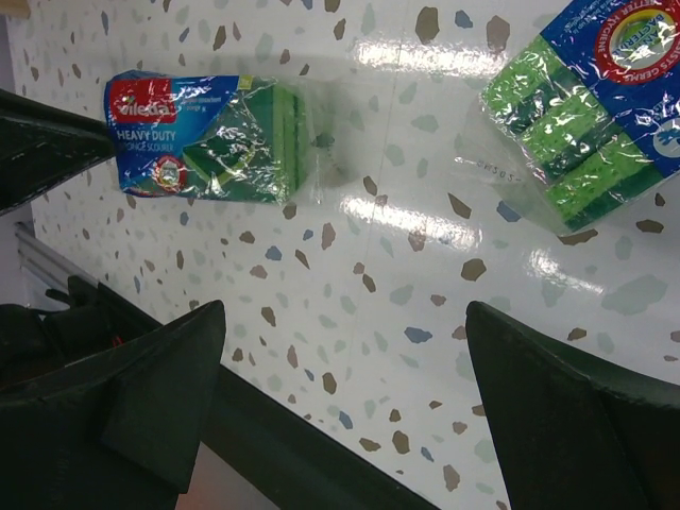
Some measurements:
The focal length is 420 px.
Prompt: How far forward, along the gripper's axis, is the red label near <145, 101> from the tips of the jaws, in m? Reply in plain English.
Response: Depth-wise, along the approach, the red label near <145, 101> lies in front of the fingers by 0.158 m.

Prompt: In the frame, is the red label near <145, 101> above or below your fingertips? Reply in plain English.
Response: In the frame, the red label near <145, 101> is above the fingertips.

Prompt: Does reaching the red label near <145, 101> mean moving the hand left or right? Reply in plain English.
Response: To grasp the red label near <145, 101>, the jaws have to slide left.

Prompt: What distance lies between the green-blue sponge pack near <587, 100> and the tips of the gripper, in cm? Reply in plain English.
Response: Straight-line range from the fingertips to the green-blue sponge pack near <587, 100>: 10.7 cm.

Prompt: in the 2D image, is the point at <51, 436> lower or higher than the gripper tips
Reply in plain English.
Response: In the 2D image, the point at <51, 436> appears lower than the gripper tips.

